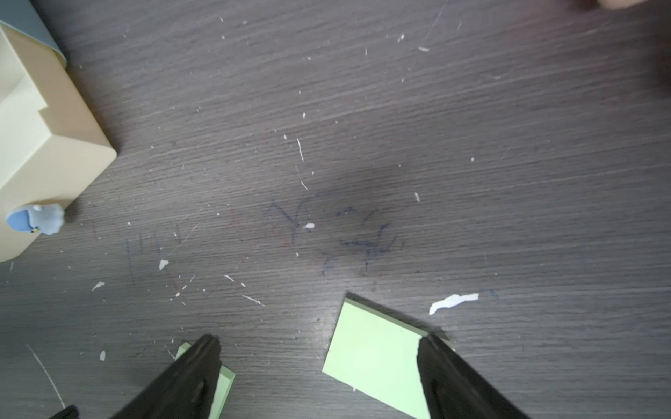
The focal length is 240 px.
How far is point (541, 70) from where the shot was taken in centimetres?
15.0

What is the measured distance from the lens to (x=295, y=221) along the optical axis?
184 millimetres

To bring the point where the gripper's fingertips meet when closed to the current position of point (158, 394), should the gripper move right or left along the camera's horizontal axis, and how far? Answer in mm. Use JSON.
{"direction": "left", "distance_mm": 46}

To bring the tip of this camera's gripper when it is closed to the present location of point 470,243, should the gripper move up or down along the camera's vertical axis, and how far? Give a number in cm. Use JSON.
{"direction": "up", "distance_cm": 3.0}

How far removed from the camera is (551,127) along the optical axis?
0.488ft

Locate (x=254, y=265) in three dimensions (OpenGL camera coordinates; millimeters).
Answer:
(-57, -42, -191)

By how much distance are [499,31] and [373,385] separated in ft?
0.79

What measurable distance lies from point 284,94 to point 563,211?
0.20 meters

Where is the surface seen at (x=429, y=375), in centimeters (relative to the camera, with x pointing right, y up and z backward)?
(3.9, -5.7, -8.7)

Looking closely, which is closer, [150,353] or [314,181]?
[314,181]

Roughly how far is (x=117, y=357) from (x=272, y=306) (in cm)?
16.6

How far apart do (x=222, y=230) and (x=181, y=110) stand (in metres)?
0.11

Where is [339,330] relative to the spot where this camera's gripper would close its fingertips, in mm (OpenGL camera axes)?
(10, -32, -78)

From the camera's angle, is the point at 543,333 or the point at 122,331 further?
the point at 122,331

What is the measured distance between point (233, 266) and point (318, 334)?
0.279 feet

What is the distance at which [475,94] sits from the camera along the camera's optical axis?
158 mm

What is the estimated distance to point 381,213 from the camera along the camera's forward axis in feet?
0.56

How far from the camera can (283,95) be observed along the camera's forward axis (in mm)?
186

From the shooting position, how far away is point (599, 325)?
5.66 inches

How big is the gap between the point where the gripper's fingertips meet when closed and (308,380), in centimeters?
11.4

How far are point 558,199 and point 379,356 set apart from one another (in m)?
0.15

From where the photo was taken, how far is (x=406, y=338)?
163 mm

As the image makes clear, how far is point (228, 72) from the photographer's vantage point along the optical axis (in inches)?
7.75

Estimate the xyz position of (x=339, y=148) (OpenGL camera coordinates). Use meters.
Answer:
(0.011, 0.043, -0.176)

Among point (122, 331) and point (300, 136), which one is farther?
point (122, 331)
